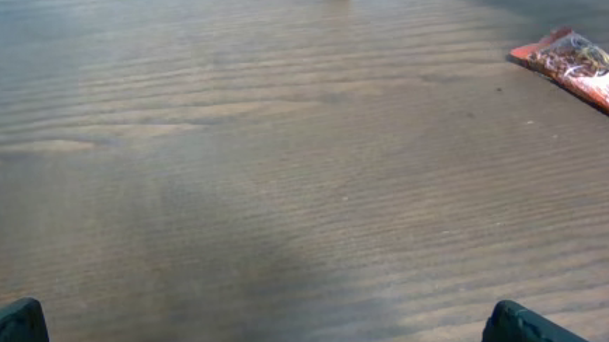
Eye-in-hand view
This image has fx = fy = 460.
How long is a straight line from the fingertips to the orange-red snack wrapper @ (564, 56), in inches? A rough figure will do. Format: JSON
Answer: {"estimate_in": 14}
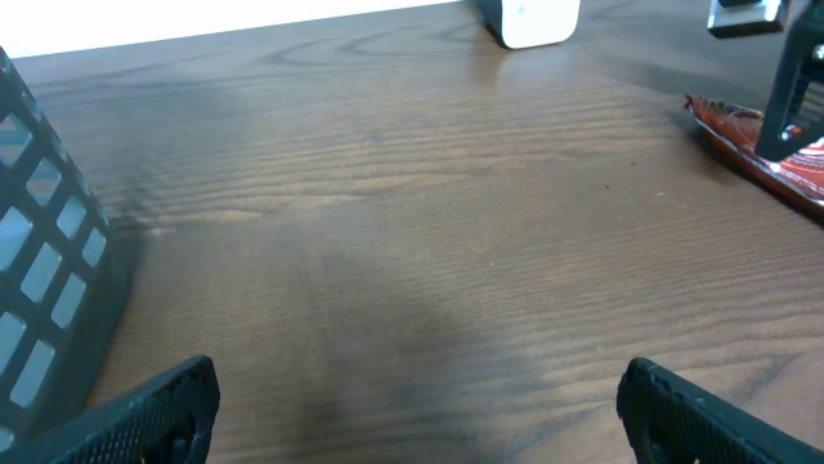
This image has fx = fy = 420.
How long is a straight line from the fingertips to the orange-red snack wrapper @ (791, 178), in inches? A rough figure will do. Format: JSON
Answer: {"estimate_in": 13}
